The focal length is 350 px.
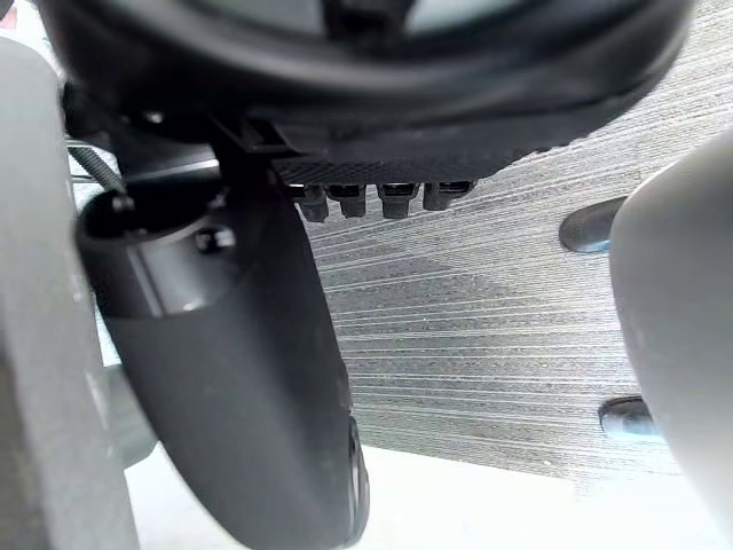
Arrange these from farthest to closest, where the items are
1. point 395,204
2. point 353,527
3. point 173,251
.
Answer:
1. point 395,204
2. point 353,527
3. point 173,251

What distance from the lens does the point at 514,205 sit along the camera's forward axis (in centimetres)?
59.3

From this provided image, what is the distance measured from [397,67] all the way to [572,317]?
0.630 m

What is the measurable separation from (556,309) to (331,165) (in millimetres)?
607

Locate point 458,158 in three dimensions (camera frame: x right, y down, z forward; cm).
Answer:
(1.7, -2.4, 6.7)

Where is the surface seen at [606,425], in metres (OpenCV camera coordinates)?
(0.379, 0.232, 0.556)

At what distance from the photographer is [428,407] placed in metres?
0.719

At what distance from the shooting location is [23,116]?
0.253 ft

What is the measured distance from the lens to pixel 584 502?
59.7 cm

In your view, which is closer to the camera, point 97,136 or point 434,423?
point 97,136

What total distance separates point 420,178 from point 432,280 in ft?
1.998

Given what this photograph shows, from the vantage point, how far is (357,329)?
779 millimetres

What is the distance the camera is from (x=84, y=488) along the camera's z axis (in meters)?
0.102

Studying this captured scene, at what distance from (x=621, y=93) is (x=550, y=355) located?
24.85 inches

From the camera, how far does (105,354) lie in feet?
0.432

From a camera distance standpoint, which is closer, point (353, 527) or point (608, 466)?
point (353, 527)

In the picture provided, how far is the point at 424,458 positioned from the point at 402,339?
0.784 feet

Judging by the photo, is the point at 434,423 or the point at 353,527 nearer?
the point at 353,527

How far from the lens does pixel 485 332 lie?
0.646 meters

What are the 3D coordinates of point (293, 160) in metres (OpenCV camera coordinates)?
(-0.015, -0.023, 0.065)

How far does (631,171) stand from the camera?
1.664 feet

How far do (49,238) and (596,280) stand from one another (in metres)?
0.637

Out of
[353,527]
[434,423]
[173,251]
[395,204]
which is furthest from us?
[434,423]
